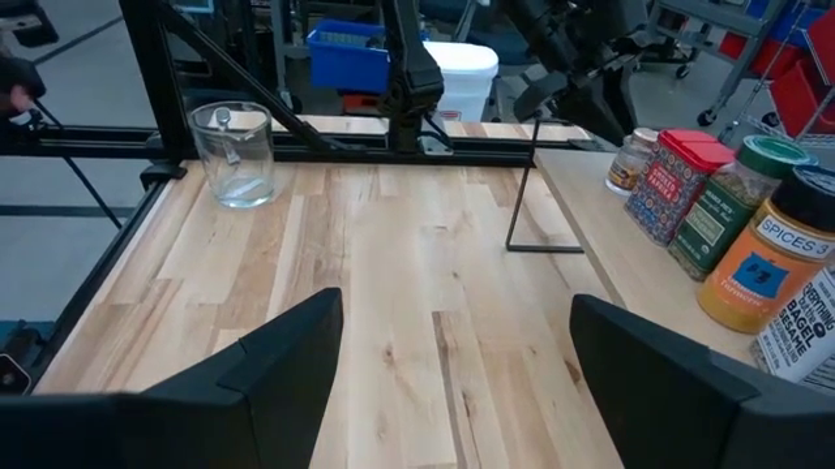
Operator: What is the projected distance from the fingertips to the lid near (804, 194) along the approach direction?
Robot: 14.0 cm ahead.
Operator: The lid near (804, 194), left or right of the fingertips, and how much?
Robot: Probably 21.1 cm to the right.
